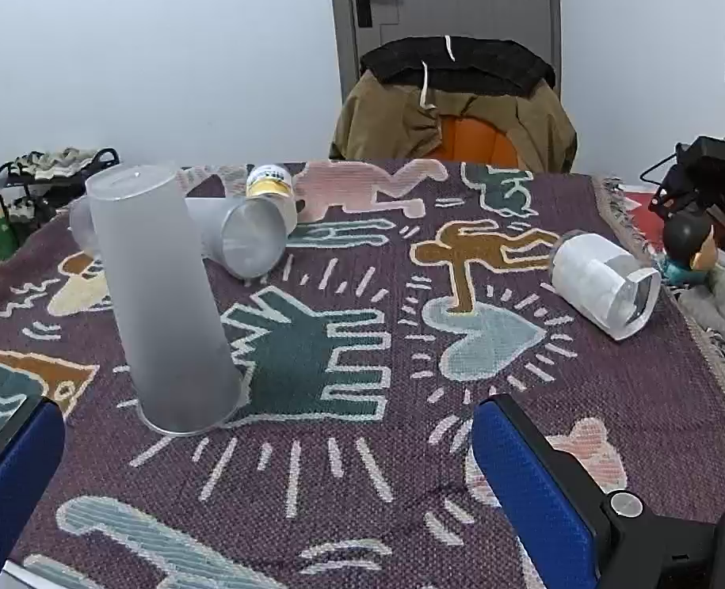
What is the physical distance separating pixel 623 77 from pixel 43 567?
1604 millimetres

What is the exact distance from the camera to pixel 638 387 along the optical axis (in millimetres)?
342

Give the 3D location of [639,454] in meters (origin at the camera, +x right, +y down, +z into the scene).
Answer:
(0.202, 0.114, 0.296)

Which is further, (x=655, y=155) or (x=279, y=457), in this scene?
(x=655, y=155)

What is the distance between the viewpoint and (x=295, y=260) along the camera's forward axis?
1.748 ft

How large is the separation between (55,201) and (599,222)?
2127 millimetres

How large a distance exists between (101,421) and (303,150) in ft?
5.735

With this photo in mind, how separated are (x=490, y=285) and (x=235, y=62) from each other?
1651mm

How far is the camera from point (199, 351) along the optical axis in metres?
0.312

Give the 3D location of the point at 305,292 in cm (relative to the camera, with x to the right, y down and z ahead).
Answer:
(-5.6, -0.2, 47.9)

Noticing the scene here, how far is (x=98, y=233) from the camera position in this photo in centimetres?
25.8

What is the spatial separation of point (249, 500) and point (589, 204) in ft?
1.848

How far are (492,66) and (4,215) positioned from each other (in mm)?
2229

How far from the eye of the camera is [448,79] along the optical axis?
1.130m

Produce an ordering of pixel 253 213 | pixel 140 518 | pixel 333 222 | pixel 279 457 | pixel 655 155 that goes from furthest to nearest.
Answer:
pixel 655 155, pixel 333 222, pixel 253 213, pixel 279 457, pixel 140 518

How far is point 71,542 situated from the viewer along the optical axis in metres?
0.240

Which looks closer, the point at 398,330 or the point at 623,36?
the point at 398,330

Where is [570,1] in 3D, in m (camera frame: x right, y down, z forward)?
(0.824, -1.030, 1.443)

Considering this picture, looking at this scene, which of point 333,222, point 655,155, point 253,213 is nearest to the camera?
point 253,213

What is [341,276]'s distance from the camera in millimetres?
503

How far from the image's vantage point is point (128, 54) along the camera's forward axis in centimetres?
167.7

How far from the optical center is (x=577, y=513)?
0.073 meters

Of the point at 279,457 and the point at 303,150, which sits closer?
the point at 279,457
